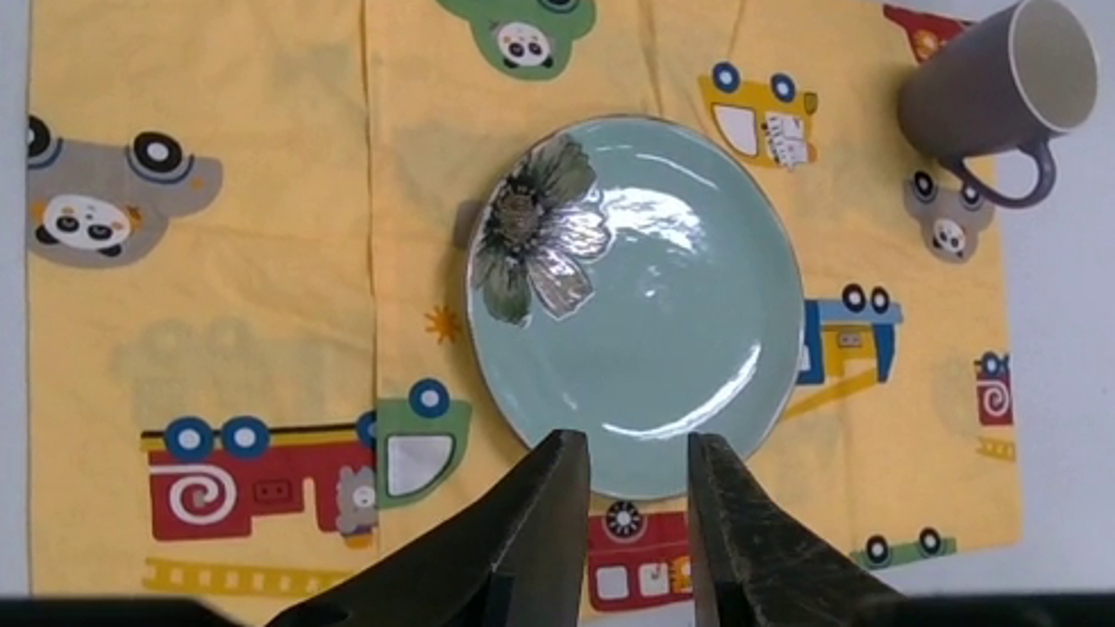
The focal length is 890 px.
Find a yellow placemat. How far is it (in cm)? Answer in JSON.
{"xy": [294, 55], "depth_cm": 39.9}
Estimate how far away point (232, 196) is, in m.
0.382
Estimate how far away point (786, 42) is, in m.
0.544
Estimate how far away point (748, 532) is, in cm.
9.7
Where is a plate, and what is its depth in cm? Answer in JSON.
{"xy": [632, 282], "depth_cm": 47.0}
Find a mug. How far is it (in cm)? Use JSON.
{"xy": [1011, 82], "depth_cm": 50.1}
